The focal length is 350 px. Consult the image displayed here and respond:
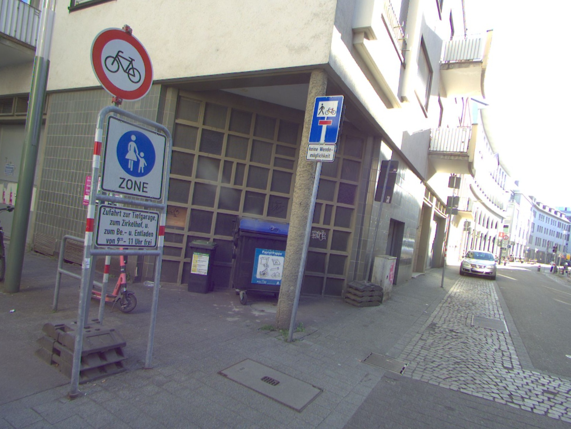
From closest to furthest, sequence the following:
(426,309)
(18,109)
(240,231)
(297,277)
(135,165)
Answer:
(135,165) < (297,277) < (240,231) < (426,309) < (18,109)

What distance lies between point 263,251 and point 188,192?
1941 millimetres

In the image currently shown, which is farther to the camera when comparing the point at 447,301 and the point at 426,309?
the point at 447,301

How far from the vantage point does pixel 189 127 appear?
6.91m

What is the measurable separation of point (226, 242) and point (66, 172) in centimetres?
408

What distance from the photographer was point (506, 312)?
9.05 meters

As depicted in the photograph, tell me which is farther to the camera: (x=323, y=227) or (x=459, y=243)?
(x=459, y=243)

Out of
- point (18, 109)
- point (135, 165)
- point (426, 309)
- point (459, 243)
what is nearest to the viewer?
point (135, 165)

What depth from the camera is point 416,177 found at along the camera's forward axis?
1158 cm

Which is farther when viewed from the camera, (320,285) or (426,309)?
(426,309)

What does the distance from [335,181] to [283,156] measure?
1250mm

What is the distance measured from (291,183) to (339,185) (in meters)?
1.11

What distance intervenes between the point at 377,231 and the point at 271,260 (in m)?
2.56

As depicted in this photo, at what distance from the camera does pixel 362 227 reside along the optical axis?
7773 mm

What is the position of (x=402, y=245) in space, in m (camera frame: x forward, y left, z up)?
(10.99, -3.69, -0.95)

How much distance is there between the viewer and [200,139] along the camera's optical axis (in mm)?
6886

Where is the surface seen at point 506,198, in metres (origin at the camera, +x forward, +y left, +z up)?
(64.91, -41.19, 2.77)

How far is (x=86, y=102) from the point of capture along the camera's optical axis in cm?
780

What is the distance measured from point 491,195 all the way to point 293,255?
5952cm

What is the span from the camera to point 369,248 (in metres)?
7.88

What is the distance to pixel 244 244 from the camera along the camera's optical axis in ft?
19.8

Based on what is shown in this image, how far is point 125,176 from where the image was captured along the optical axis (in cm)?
290

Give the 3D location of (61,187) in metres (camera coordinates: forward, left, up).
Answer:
(8.01, 4.99, 0.57)
